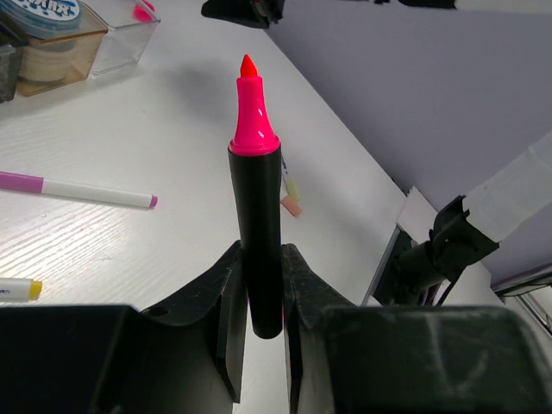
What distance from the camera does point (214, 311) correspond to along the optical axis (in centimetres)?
7.6

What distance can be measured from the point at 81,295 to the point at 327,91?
2.209 feet

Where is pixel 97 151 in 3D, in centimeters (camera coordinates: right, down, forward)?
(-17.1, -5.7, 31.8)

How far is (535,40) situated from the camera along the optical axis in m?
0.57

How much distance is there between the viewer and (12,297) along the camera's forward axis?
0.717ft

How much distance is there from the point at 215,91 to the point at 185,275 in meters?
0.29

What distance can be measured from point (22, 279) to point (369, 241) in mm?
445

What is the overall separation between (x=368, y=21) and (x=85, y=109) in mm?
579

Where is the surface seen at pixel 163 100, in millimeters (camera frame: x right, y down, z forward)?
(-141, -136, 411)

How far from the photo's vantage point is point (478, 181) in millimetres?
699

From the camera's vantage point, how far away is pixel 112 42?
339 mm

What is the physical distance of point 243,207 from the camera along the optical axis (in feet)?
0.36

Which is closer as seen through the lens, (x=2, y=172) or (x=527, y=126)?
(x=2, y=172)

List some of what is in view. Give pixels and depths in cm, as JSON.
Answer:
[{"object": "yellow-capped pen", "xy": [17, 289], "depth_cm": 21.9}, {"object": "black marker", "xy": [257, 215], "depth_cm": 11.0}]

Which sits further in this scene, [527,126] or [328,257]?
[527,126]

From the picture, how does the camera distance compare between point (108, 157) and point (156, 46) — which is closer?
point (108, 157)

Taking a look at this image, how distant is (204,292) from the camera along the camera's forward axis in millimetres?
89

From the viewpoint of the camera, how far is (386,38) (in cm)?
67.1
